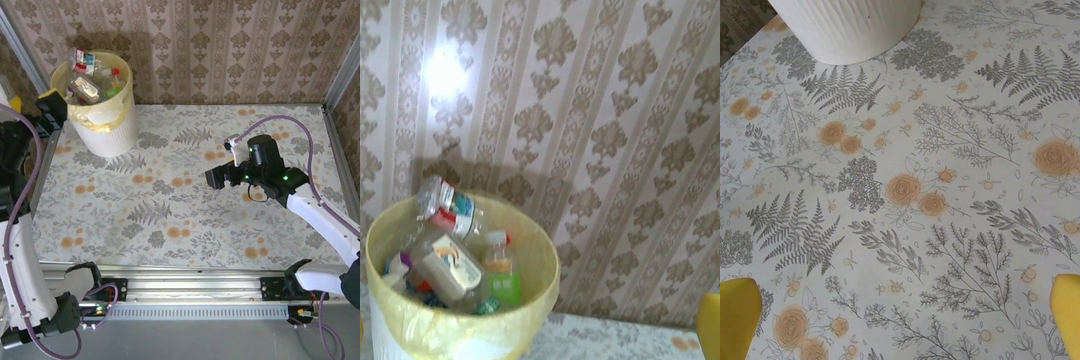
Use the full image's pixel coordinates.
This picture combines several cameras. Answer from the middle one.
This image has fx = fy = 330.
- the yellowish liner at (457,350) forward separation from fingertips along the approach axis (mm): 177
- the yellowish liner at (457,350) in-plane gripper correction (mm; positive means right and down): [-71, 237]
